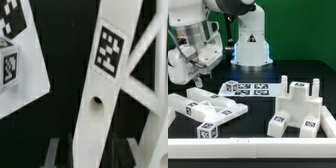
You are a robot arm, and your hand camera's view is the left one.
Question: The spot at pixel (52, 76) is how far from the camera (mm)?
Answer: 152

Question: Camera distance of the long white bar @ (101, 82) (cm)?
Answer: 10.9

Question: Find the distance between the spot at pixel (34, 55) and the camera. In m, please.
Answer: 0.152

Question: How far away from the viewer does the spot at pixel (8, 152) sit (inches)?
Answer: 7.4

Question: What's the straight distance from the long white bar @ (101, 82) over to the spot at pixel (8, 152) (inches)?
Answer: 6.7

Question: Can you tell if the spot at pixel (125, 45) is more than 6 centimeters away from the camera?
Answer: Yes.

